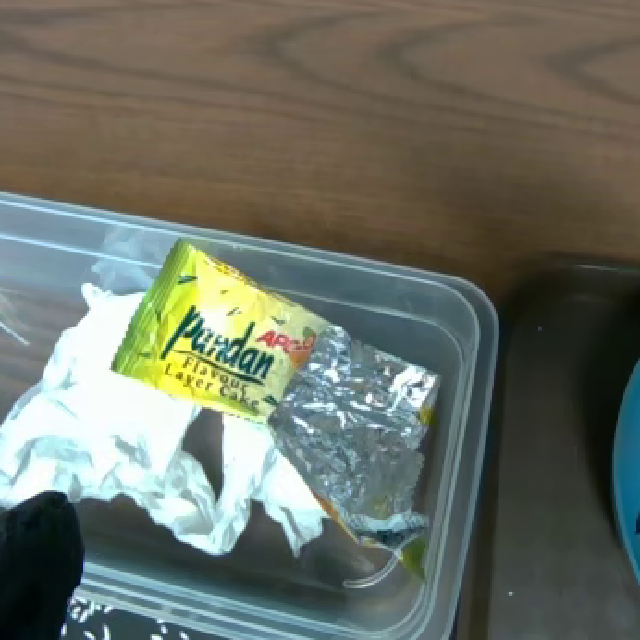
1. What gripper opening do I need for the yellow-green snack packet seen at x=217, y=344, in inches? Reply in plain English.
The span of the yellow-green snack packet seen at x=217, y=344 from edge to edge is 2.5 in.
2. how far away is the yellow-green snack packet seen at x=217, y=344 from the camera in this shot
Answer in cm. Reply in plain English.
Seen from the camera, the yellow-green snack packet seen at x=217, y=344 lies at a depth of 24.1 cm.
